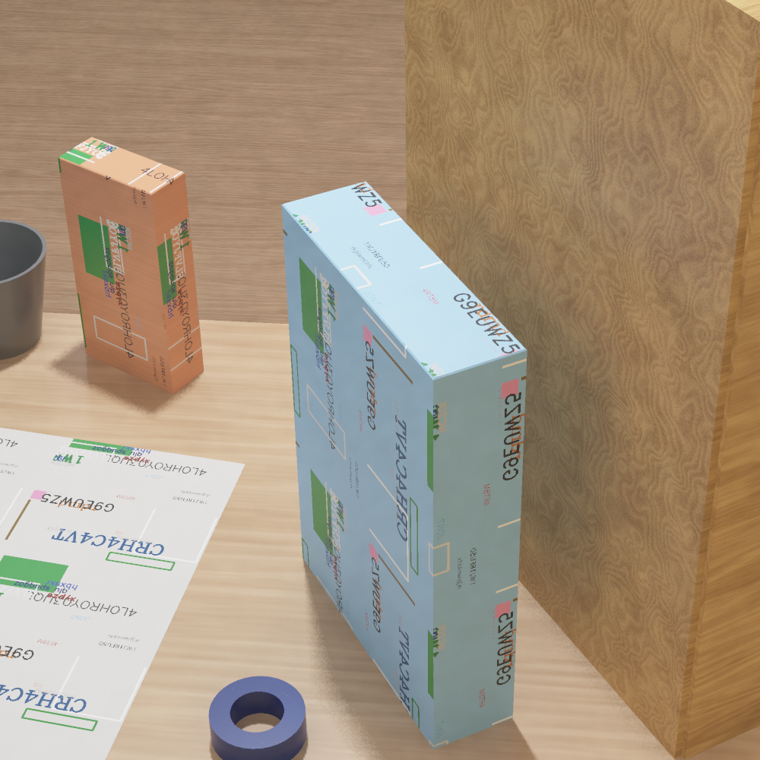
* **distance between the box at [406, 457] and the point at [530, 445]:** 6.2 inches
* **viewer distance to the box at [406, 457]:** 38.2 inches
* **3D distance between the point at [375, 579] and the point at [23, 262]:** 18.7 inches
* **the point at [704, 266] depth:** 34.5 inches
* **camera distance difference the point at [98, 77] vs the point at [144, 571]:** 76.4 inches
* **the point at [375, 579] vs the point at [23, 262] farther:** the point at [23, 262]
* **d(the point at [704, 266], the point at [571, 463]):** 8.7 inches
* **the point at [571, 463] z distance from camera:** 42.0 inches
